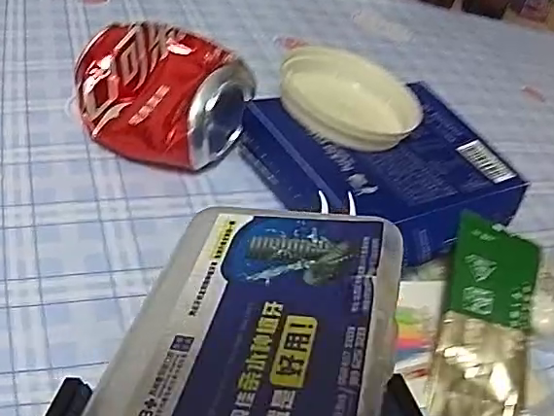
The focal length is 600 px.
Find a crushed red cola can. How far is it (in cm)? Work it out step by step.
Location: (158, 96)
Edges: (75, 66), (242, 125)
Size in pixels = sqrt((242 - 75)^2 + (125 - 66)^2) = 177 px
Actual size: about 10.7 cm
Distance = focal length * actual size / size in pixels = 600 * 10.7 / 177 = 36.3 cm
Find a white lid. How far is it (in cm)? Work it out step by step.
Location: (348, 96)
Edges: (279, 73), (416, 128)
Size in pixels = sqrt((416 - 279)^2 + (128 - 73)^2) = 148 px
Actual size: about 9.1 cm
Distance = focal length * actual size / size in pixels = 600 * 9.1 / 148 = 36.9 cm
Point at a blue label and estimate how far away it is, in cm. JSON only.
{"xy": [252, 355], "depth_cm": 11.0}
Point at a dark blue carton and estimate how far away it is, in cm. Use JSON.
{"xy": [389, 169], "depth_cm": 32.8}
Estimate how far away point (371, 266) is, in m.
0.126
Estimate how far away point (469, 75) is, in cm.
54.4
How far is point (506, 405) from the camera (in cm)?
26.4
